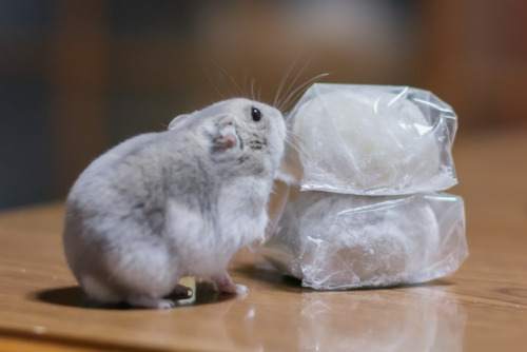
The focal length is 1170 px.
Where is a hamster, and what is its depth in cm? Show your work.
Pixel: (173, 203)
Opposite edges: (78, 281), (282, 117)
Apparent span = sqrt((282 - 78)^2 + (281 - 117)^2) = 262 px
Actual span ≈ 8.9 cm
Distance from the camera = focal length * actual span / apparent span = 1170 * 8.9 / 262 = 39.7 cm
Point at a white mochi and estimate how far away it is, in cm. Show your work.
Pixel: (370, 140)
Opposite edges: (290, 134), (450, 144)
Apparent span = sqrt((450 - 290)^2 + (144 - 134)^2) = 160 px
Actual span ≈ 6.1 cm
Distance from the camera = focal length * actual span / apparent span = 1170 * 6.1 / 160 = 44.6 cm
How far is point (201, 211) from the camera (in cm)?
40.0
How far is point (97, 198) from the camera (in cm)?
39.2
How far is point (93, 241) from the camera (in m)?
0.389
